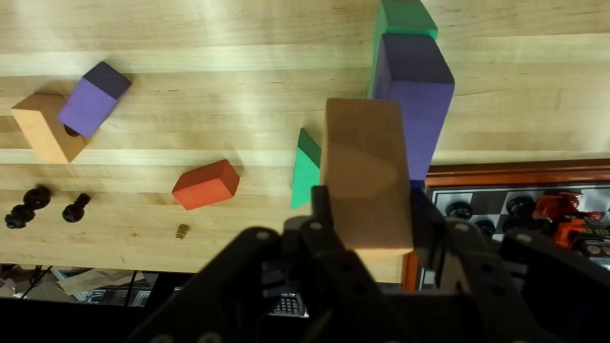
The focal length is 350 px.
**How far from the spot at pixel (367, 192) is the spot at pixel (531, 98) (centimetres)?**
29.9 cm

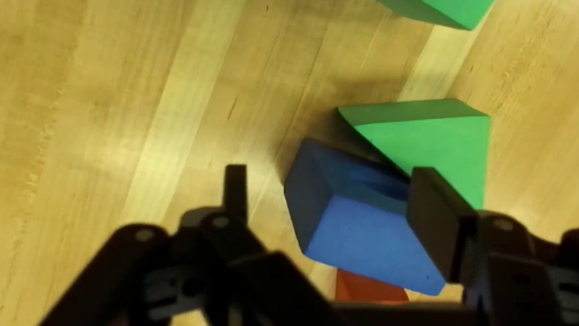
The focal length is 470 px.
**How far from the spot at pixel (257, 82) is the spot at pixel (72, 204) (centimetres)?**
13.7 cm

